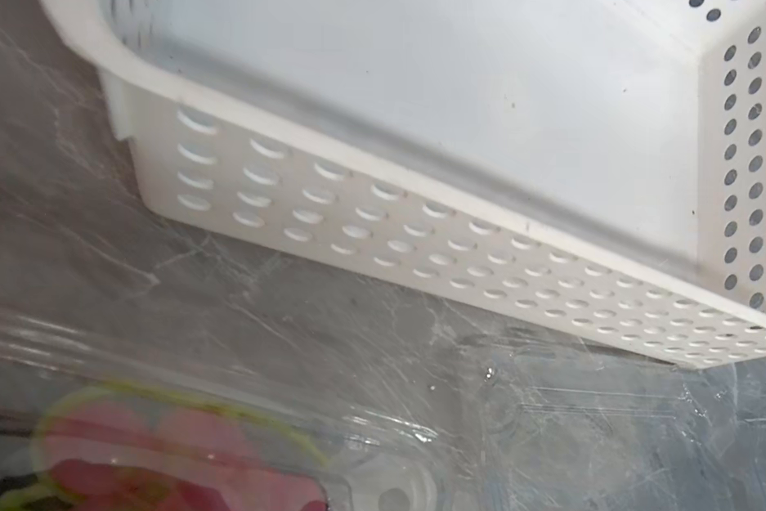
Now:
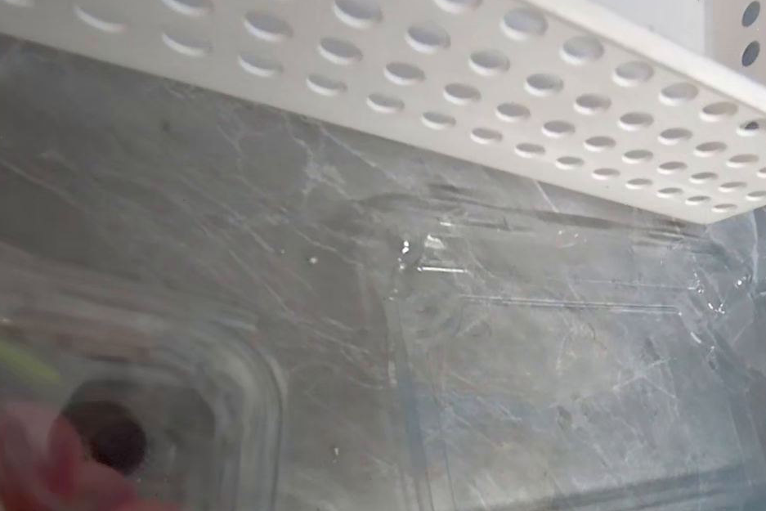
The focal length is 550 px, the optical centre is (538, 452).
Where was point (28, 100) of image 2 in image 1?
[279, 285]
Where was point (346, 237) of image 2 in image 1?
[454, 373]
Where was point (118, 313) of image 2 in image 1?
[313, 419]
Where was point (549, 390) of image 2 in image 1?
[583, 486]
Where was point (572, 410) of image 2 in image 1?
[599, 502]
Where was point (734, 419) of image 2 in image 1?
out of view
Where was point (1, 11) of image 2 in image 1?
[286, 241]
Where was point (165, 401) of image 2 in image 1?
[334, 479]
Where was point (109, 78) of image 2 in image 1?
[325, 272]
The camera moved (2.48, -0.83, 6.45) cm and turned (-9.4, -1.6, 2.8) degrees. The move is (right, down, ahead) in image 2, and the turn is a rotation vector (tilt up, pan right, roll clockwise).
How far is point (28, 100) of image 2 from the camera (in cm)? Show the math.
Match in image 1: (279, 285)
Lens distortion: small, but non-square pixels can throw off triangulation
Depth: about 12.5 cm
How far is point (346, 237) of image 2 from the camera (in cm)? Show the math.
Match in image 1: (454, 373)
Lens distortion: small, but non-square pixels can throw off triangulation
Depth: about 16.2 cm
